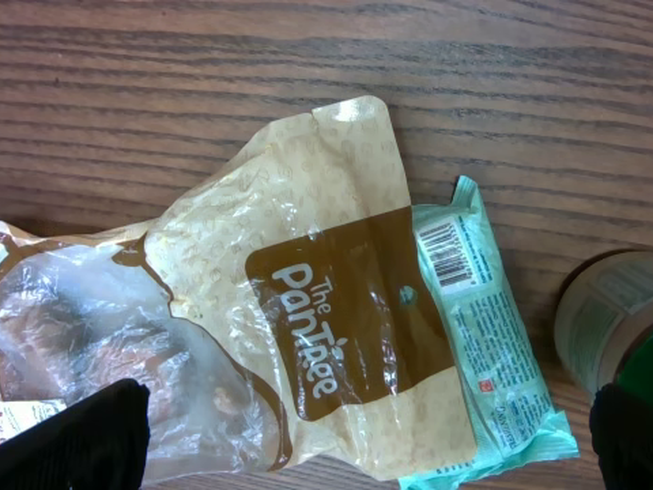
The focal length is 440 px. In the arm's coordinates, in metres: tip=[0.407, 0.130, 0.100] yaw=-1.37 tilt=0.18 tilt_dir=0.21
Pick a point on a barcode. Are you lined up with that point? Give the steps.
Barcode: pixel (437, 237)
Where the gripper would land: (382, 292)
Gap right in the picture ≈ 0.021 m
Gap up in the picture ≈ 0.017 m
Picture right, in the arm's axes = (cos(yaw), sin(yaw)) = (cos(-1.37), sin(-1.37)) = (0.199, -0.980)
Picture up, in the arm's axes = (-sin(yaw), cos(yaw)) = (0.980, 0.199)
Move = gap right × picture right + gap up × picture up = 0.021 × (0.199, -0.980) + 0.017 × (0.980, 0.199) = (0.021, -0.017) m
New position = tip + move = (0.407, 0.130) + (0.021, -0.017) = (0.428, 0.113) m
Distance to move = √(0.021² + (-0.017)²) = 0.027 m
Lined up (within 0.02 m)? 0.027 ≥ 0.02, so no
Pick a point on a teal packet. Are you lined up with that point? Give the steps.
Teal packet: pixel (518, 426)
Where the gripper would land: (382, 292)
Gap right in the picture ≈ 0.058 m
Gap up in the picture ≈ -0.063 m
Picture right, in the arm's axes = (cos(yaw), sin(yaw)) = (cos(-1.37), sin(-1.37)) = (0.199, -0.980)
Picture up, in the arm's axes = (-sin(yaw), cos(yaw)) = (0.980, 0.199)
Move = gap right × picture right + gap up × picture up = 0.058 × (0.199, -0.980) + (-0.063) × (0.980, 0.199) = (-0.050, -0.069) m
New position = tip + move = (0.407, 0.130) + (-0.050, -0.069) = (0.357, 0.061) m
Distance to move = √((-0.050)² + (-0.069)²) = 0.085 m
Lined up (within 0.02 m)? 0.085 ≥ 0.02, so no
